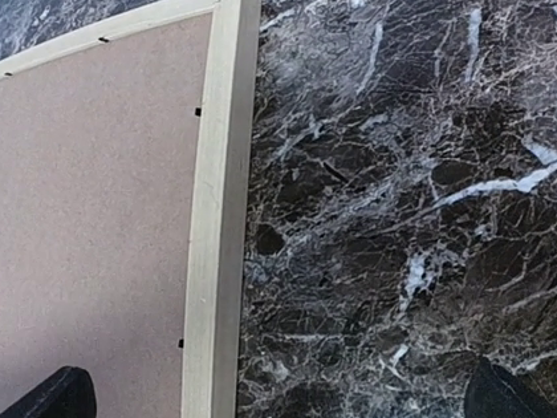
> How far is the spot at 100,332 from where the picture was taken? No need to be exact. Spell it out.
twenty-five centimetres
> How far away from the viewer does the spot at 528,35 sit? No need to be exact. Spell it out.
nineteen centimetres
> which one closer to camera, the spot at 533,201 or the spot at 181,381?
the spot at 533,201
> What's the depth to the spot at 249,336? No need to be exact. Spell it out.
twenty-three centimetres
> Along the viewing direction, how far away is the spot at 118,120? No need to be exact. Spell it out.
twenty-seven centimetres
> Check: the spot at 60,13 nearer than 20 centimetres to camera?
no
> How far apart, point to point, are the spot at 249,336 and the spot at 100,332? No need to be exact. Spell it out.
nine centimetres
